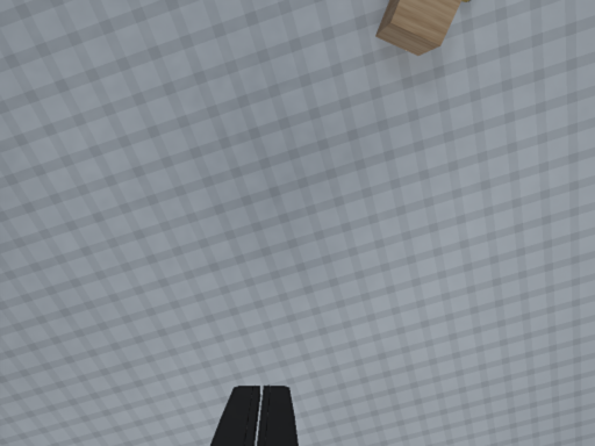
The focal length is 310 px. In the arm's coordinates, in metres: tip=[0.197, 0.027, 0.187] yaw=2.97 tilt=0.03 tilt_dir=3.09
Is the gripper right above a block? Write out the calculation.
Block: pixel (417, 23)
Going straight down, the gripper lands at: (274, 244)
Error right in the picture ≈ 0.072 m
Error up in the picture ≈ 0.128 m
Picture right, in the arm's axes = (cos(yaw), sin(yaw)) = (cos(2.97), sin(2.97)) = (-0.985, 0.171)
Picture up, in the arm's axes = (-sin(yaw), cos(yaw)) = (-0.171, -0.985)
Move = error right · picture right + error up · picture up = 0.072 · (-0.985, 0.171) + 0.128 · (-0.171, -0.985) = (-0.093, -0.114) m
New position = tip + move = (0.197, 0.027) + (-0.093, -0.114) = (0.104, -0.087) m
Distance to move = √((-0.093)² + (-0.114)²) = 0.147 m
Lined up (within 0.02 m)? 0.147 ≥ 0.02, so no
